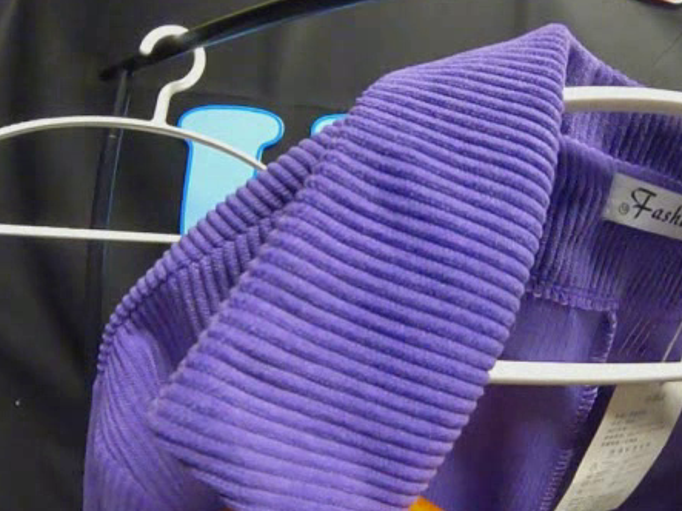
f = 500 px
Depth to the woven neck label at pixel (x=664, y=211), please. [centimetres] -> I'd estimate 11.6 centimetres.
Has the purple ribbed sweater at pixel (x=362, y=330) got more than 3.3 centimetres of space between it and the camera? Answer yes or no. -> Yes.
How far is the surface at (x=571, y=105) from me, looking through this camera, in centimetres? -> The camera is 9.6 centimetres from the surface at (x=571, y=105).
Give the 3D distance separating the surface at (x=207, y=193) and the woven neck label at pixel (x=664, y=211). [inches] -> Somewhere around 25.0 inches.
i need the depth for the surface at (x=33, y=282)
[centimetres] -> It's 71.8 centimetres away.
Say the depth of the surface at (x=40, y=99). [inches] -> 28.3 inches, roughly.
